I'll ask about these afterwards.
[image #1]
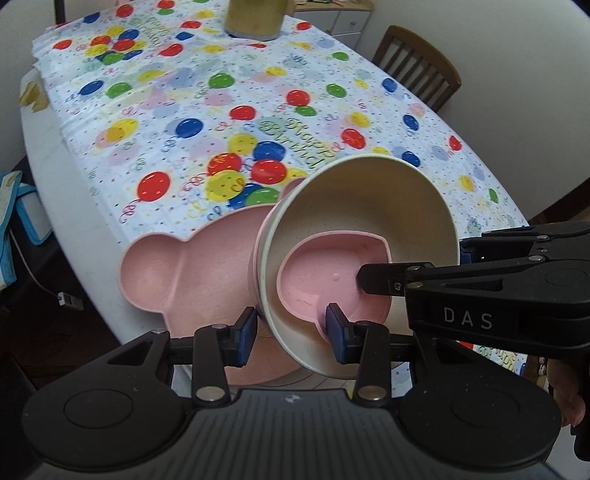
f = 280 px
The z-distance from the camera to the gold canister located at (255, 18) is 18.3 inches.
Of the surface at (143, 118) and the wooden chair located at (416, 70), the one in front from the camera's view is the surface at (143, 118).
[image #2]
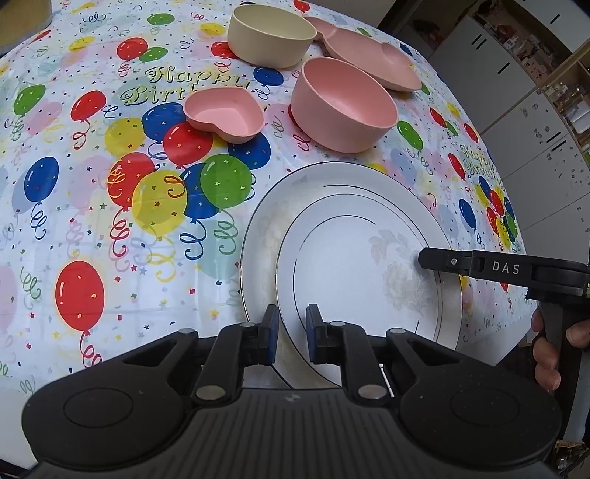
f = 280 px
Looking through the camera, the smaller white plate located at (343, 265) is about 7.9 inches away.
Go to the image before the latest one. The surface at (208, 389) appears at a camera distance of 2.4 inches.
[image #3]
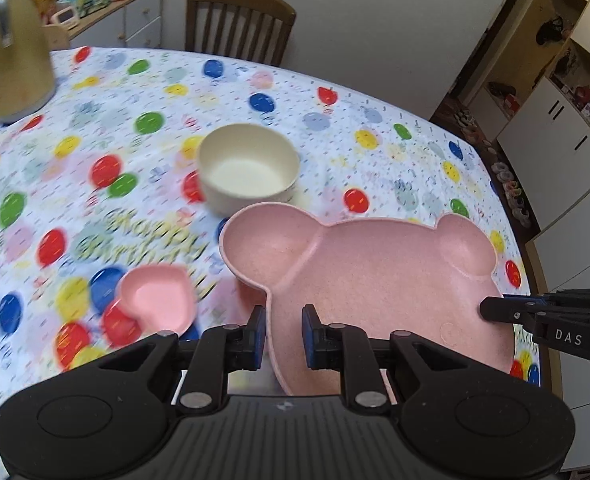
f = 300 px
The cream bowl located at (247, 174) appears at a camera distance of 14.1 inches.
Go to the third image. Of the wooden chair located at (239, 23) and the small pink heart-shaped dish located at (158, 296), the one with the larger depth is the wooden chair.
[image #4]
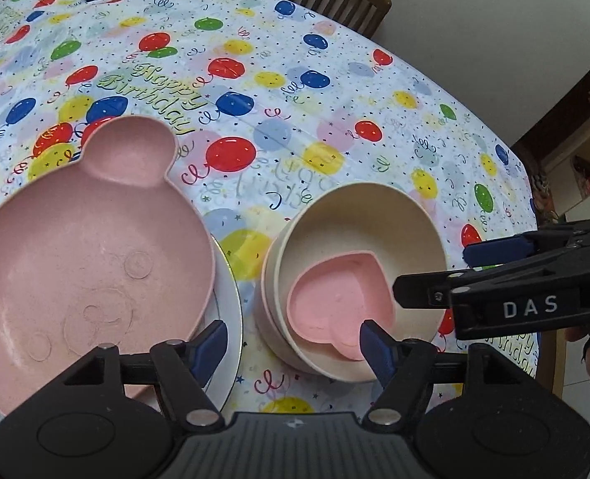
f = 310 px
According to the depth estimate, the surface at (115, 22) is 13.4 inches from the camera.
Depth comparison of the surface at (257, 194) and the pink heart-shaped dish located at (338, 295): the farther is the surface at (257, 194).
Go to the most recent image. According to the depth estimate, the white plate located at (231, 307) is 7.7 inches from the camera.
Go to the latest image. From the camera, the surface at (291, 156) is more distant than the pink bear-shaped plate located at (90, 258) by 5.0 inches.
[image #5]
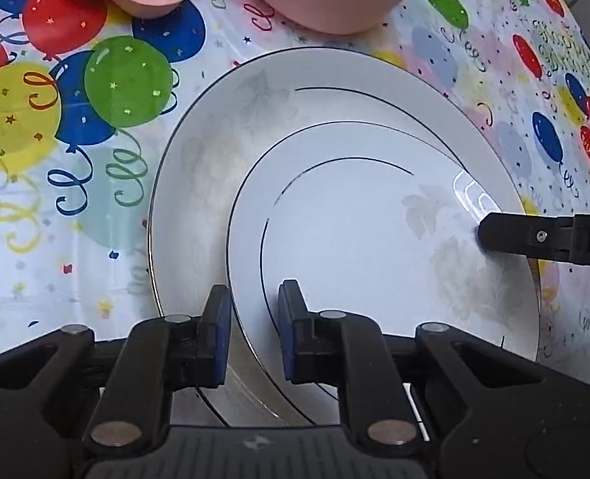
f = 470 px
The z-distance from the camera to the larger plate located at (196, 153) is 6.8 inches.
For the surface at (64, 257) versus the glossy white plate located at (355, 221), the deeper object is the glossy white plate located at (355, 221).
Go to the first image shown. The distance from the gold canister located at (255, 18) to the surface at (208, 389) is 27.1 inches.
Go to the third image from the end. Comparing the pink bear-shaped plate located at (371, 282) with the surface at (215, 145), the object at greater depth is the surface at (215, 145).
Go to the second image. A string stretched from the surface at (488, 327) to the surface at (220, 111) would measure 15.7 inches.
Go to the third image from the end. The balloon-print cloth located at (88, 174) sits 11.7 inches from the camera.
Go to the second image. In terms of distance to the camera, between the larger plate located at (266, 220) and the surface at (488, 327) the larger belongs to the surface at (488, 327).
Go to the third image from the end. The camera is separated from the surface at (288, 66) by 43.3 inches.
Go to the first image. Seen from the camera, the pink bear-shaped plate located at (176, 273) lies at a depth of 9.5 inches.
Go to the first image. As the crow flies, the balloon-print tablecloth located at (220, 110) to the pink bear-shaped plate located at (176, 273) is 11.1 inches.
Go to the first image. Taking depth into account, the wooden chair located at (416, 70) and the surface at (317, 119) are 38.9 inches apart.
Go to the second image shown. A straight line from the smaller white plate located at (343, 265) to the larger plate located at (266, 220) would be 2.6 inches long.
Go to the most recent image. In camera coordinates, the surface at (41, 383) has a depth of 2.7 inches.
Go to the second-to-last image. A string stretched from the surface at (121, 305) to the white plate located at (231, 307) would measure 3.0 inches.
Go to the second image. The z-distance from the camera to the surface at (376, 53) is 16.2 inches.
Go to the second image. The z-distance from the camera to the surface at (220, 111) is 9.4 inches.
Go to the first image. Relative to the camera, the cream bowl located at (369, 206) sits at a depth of 6.0 inches.
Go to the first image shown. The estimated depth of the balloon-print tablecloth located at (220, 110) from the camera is 15.3 inches.
